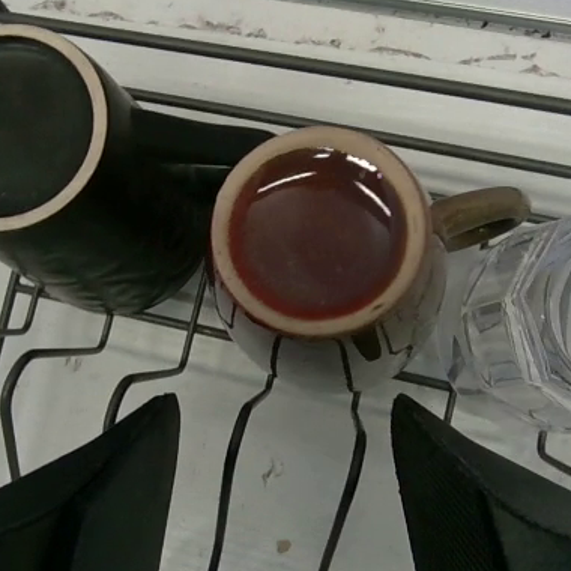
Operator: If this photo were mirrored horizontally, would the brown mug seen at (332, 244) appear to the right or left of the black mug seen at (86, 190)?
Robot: left
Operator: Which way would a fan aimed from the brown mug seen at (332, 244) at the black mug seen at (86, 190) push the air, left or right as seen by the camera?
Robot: left
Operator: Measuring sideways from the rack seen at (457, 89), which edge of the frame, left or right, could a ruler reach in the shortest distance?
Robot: right
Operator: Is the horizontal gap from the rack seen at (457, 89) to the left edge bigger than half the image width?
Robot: yes
